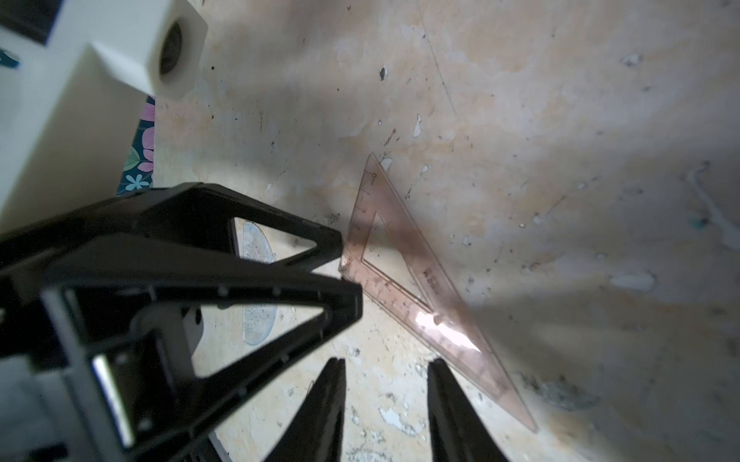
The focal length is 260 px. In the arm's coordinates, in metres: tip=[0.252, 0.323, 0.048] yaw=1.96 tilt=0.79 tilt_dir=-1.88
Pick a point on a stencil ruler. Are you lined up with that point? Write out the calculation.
Stencil ruler: pixel (438, 320)
Spot straight below the gripper: (433, 337)
Offset right in the image ≈ 0.003 m
Offset up in the image ≈ 0.007 m
Image right, in the arm's axes = (cos(yaw), sin(yaw)) = (cos(1.96), sin(1.96)) = (-0.379, 0.925)
Image up, in the arm's axes = (-sin(yaw), cos(yaw)) = (-0.925, -0.379)
Move = offset right · image right + offset up · image up = 0.003 · (-0.379, 0.925) + 0.007 · (-0.925, -0.379) = (-0.008, 0.000) m
Target = tip + move = (0.252, 0.323) + (-0.008, 0.000) = (0.244, 0.323) m
Distance to move = √((-0.008)² + 0.000²) = 0.008 m
Lined up (within 0.02 m)? 0.008 < 0.02, so yes
